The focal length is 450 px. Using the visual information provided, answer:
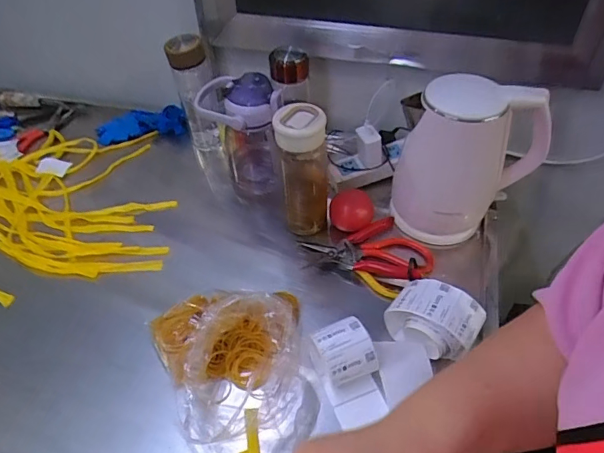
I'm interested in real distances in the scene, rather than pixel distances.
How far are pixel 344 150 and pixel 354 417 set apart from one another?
53.2 cm

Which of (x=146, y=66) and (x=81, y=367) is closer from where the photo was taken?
(x=81, y=367)

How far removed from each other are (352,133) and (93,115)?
0.611 metres

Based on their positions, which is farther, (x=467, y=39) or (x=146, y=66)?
(x=146, y=66)

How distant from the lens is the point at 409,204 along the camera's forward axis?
2.299 feet

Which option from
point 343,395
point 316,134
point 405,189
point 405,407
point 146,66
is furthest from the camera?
point 146,66

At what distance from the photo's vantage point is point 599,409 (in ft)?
0.781

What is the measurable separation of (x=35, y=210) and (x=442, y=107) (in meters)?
0.709

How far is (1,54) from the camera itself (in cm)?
115.5

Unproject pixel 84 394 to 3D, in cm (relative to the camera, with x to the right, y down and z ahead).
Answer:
(-28.2, 21.7, 58.3)

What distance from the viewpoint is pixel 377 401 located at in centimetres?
55.3

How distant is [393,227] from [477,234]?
14.1 centimetres

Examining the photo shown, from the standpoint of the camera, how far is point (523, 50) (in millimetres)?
710

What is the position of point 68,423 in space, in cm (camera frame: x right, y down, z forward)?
(-28.7, 24.2, 55.3)

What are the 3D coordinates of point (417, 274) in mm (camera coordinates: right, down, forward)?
(164, 69, 639)

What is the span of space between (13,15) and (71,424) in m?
1.002

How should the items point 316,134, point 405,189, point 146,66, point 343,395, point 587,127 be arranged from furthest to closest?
1. point 146,66
2. point 587,127
3. point 405,189
4. point 316,134
5. point 343,395

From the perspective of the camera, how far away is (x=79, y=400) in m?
0.577

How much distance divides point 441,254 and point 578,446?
48.8 centimetres

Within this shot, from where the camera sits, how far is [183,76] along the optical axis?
85.3cm

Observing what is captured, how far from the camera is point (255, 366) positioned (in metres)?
0.582

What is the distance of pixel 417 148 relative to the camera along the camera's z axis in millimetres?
633
